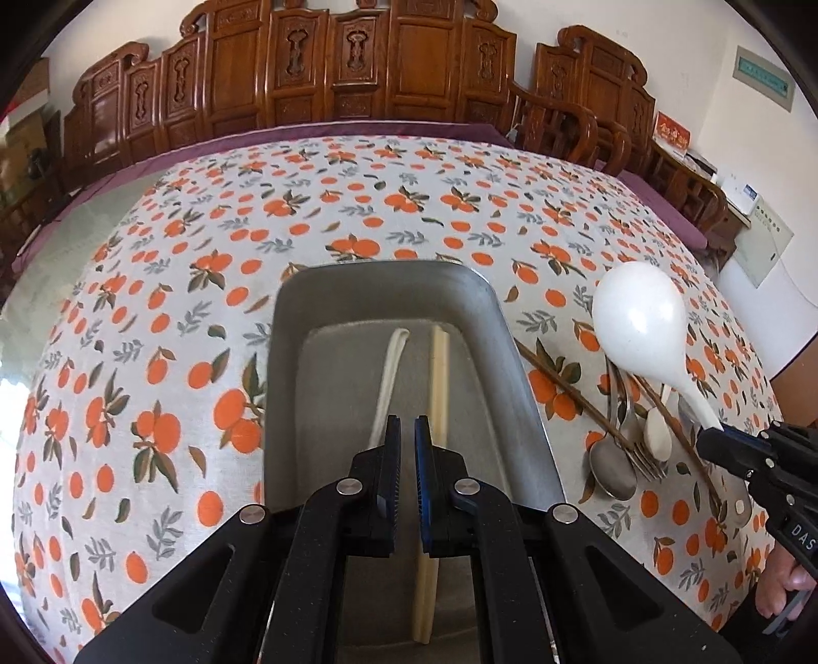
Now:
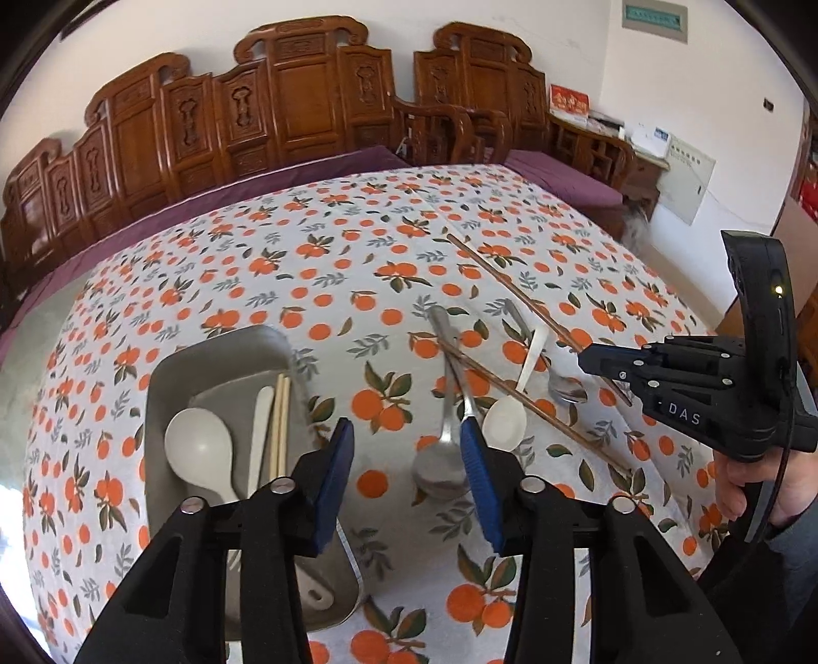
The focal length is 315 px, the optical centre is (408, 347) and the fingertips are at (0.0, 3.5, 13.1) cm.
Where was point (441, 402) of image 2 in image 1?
[606, 400]
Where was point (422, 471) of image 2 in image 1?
[595, 468]
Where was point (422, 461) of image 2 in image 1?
[594, 457]
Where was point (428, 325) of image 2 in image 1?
[588, 317]
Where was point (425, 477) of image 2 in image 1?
[597, 474]
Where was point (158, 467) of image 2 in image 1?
[279, 406]
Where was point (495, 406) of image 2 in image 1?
[649, 416]
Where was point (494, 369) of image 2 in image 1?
[647, 378]
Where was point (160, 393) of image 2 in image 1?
[288, 311]
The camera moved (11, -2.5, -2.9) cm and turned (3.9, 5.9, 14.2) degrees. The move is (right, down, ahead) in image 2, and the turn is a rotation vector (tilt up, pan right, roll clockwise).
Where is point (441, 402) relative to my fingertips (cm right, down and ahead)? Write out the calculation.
Same point in image 1: (606, 400)
Lens distortion: too large to triangulate
Estimated depth ≈ 24.6 cm
Right of the camera = (x − centre x) × depth ÷ focal length = (441 − 408) × 24.6 ÷ 315 = 2.6 cm
Down from the camera = (y − centre y) × depth ÷ focal length = (402 − 347) × 24.6 ÷ 315 = 4.3 cm
From the fingertips = (right, down, depth) − fingertips = (2.6, 4.3, 24.6) − (0.0, 3.5, 13.1) = (2.6, 0.8, 11.5) cm
Would the fingertips close on that exact spot? no
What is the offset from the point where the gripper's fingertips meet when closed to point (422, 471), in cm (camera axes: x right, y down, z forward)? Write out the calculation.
Same point in image 1: (595, 468)
Lens distortion: too large to triangulate
Estimated depth ≈ 20.1 cm
Right of the camera ≈ 0.9 cm
Down from the camera ≈ 8.4 cm
From the fingertips = (right, down, depth) − fingertips = (0.9, 8.4, 20.1) − (0.0, 3.5, 13.1) = (0.9, 4.9, 7.0) cm
Would the fingertips close on that exact spot? no
